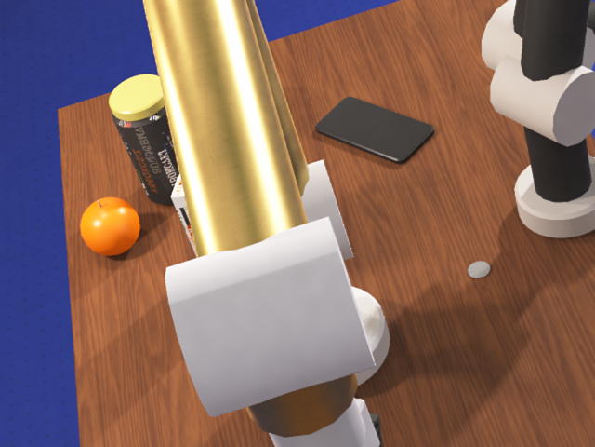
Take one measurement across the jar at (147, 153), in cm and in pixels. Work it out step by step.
Physical span ≈ 15.7 cm
Opposite edges: (131, 78), (158, 203)
Span in pixels = √((158 − 131)² + (203 − 78)²) = 128 px
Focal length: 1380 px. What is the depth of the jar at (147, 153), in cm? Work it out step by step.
Distance = focal length × physical span ÷ span in pixels = 1380 × 15.7 ÷ 128 = 169.3 cm
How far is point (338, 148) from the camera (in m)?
1.669
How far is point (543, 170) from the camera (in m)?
1.437
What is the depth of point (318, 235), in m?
0.827
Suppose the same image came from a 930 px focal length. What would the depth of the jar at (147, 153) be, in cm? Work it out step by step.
Distance = focal length × physical span ÷ span in pixels = 930 × 15.7 ÷ 128 = 114.1 cm
